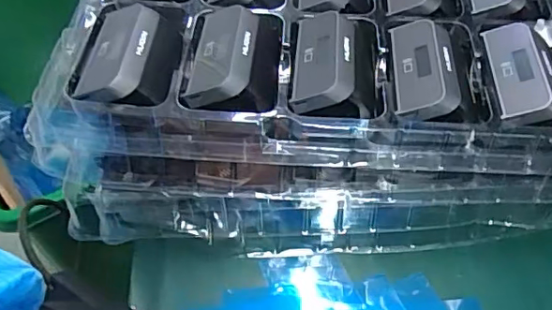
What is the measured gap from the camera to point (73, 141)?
307mm

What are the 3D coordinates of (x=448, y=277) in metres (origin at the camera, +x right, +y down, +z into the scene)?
(0.114, 0.081, 0.337)

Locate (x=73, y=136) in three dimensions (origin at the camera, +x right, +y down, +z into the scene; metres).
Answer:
(-0.112, -0.010, 0.306)

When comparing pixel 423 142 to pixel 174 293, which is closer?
pixel 423 142

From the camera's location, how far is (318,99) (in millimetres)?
286

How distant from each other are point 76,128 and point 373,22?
7.47 inches

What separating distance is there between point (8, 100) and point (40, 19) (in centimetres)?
18.5

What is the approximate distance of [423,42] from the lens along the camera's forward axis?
0.312m

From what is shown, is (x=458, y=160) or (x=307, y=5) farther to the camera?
(x=307, y=5)

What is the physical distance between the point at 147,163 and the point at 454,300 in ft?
0.694

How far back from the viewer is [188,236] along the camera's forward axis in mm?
339

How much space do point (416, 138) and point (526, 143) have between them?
0.062 meters

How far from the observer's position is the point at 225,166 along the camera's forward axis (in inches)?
12.88

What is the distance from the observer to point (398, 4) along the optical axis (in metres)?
0.340

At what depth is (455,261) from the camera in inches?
13.56

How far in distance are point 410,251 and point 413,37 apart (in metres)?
0.141

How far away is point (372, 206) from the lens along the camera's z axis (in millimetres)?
329

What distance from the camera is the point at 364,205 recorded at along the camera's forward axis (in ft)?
1.078

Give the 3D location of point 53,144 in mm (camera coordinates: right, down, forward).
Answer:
(-124, -5, 307)

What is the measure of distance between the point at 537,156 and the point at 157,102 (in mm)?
214

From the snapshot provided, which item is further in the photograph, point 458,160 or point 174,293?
point 174,293
